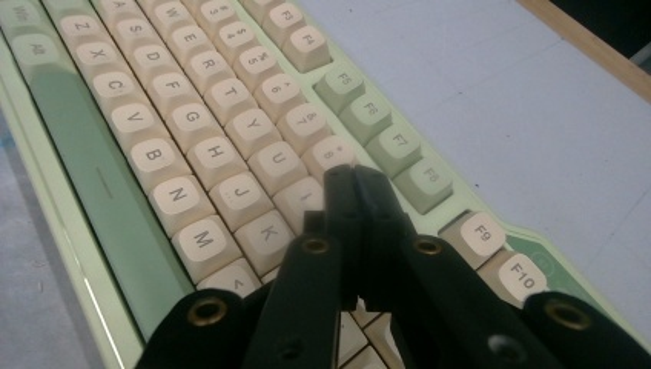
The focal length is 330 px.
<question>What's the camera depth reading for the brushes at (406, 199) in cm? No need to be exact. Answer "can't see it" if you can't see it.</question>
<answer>can't see it</answer>
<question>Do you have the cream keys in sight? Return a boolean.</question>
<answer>True</answer>
